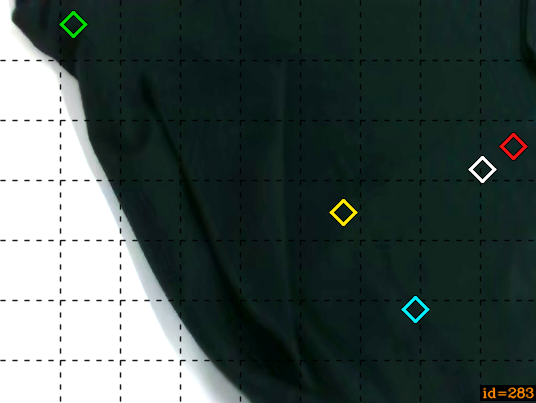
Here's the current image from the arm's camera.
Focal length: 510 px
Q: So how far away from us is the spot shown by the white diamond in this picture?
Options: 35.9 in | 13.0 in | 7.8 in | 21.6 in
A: 13.0 in
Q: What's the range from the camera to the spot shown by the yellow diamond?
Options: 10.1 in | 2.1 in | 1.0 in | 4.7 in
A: 10.1 in
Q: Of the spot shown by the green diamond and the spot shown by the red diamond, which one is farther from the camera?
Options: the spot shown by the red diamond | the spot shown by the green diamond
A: the spot shown by the red diamond
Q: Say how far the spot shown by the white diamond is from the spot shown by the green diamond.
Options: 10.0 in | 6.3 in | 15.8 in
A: 10.0 in
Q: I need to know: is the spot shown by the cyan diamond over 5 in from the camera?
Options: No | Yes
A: Yes
